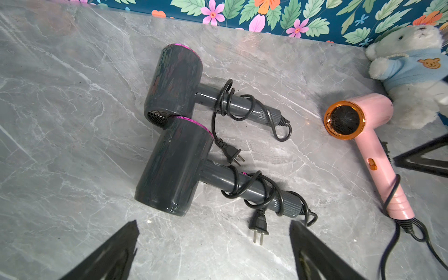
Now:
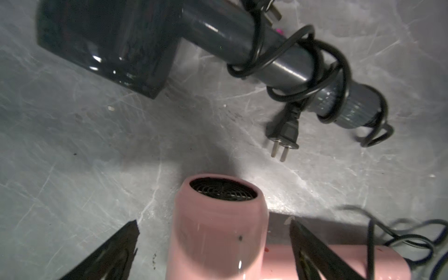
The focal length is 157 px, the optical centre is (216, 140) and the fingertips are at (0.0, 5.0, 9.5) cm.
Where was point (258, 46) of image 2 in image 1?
[237, 183]
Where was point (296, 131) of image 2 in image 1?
[265, 222]
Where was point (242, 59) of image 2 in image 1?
[230, 189]
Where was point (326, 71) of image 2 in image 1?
[270, 191]
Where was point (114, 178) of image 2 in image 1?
[146, 277]
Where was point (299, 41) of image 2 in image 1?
[255, 178]
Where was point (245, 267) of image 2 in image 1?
out of view
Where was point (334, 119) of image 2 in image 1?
[282, 213]
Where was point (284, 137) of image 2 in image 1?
[258, 227]
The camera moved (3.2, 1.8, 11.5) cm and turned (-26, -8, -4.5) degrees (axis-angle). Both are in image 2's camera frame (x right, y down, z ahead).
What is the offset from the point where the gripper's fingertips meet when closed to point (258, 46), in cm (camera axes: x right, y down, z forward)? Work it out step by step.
Match in image 1: (237, 183)
Lens distortion: small, but non-square pixels can throw off triangulation
Estimated depth ≈ 10.6 cm
Right of the camera ≈ 2.8 cm
Down from the camera ≈ -6.0 cm
From the fingertips = (right, down, depth) - fingertips = (2.8, -6.0, 10.6) - (0.0, 5.0, 9.5) = (2.8, -11.0, 1.1) cm
Is that point where the fingertips would close? no
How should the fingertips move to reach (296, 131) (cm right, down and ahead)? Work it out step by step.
Match in image 1: (265, 222)
Lens distortion: small, but non-square pixels can throw off triangulation
Estimated depth ≈ 15.1 cm
Right of the camera = (x - centre x) · depth / focal length = (296 - 216) · 15.1 / 157 = 7.7 cm
Down from the camera = (y - centre y) · depth / focal length = (131 - 140) · 15.1 / 157 = -0.9 cm
From the fingertips = (right, down, depth) - fingertips = (7.7, -0.9, 15.1) - (0.0, 5.0, 9.5) = (7.7, -5.9, 5.6) cm
Is that point where the fingertips would close? no
